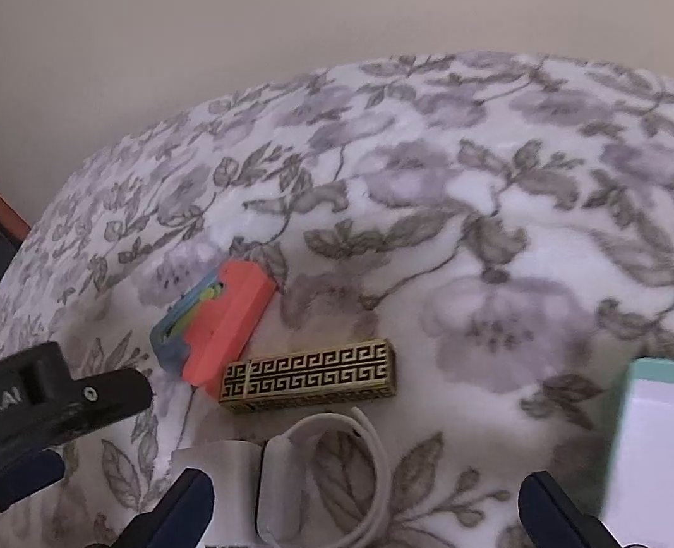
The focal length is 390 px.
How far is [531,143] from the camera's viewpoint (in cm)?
21.2

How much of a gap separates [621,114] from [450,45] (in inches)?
7.07

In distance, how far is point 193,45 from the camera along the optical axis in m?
0.434

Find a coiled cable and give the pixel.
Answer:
(331,485)

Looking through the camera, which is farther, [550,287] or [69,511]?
[69,511]

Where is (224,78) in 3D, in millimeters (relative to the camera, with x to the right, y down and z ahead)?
(-149, -266, 458)

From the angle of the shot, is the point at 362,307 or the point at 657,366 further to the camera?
the point at 362,307

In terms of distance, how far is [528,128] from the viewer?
8.75 inches

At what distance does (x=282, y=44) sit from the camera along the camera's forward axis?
39.9 cm

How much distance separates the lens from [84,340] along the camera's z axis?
0.870 ft

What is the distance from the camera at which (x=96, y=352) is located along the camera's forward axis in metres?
0.250

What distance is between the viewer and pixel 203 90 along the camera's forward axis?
48.3 cm

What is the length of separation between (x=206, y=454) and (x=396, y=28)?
0.394 meters

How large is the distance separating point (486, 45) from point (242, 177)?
25.6cm

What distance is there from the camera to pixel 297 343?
18.4 cm

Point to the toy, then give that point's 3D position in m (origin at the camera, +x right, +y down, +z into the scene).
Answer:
[217, 320], at (-0.059, 0.021, 0.186)

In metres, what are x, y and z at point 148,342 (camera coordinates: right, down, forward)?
(-0.124, 0.039, 0.230)

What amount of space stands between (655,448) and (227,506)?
0.533 feet

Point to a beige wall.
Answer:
[356, 11]
